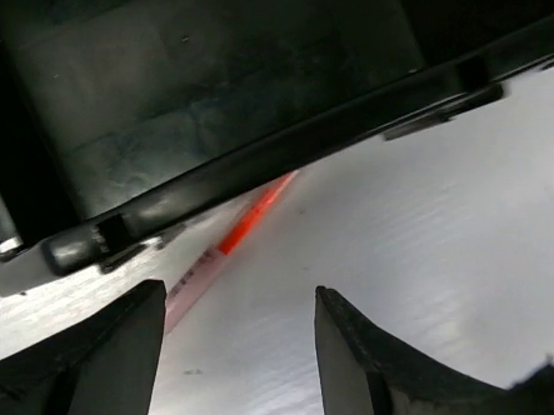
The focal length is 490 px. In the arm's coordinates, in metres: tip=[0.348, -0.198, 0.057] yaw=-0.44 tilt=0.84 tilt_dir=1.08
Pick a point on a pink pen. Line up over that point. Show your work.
Pink pen: pixel (208, 268)
Going straight down, the gripper lands at: (235, 279)
Gap right in the picture ≈ -0.011 m
Gap up in the picture ≈ 0.005 m
Picture right, in the arm's axes = (cos(yaw), sin(yaw)) = (cos(-0.44), sin(-0.44)) = (0.905, -0.426)
Picture up, in the arm's axes = (-sin(yaw), cos(yaw)) = (0.426, 0.905)
Move = gap right · picture right + gap up · picture up = -0.011 · (0.905, -0.426) + 0.005 · (0.426, 0.905) = (-0.008, 0.009) m
Target = tip + move = (0.348, -0.198) + (-0.008, 0.009) = (0.340, -0.189) m
Distance to move = √((-0.008)² + 0.009²) = 0.012 m
Lined up already (within 0.02 m)? 0.012 < 0.02, so yes
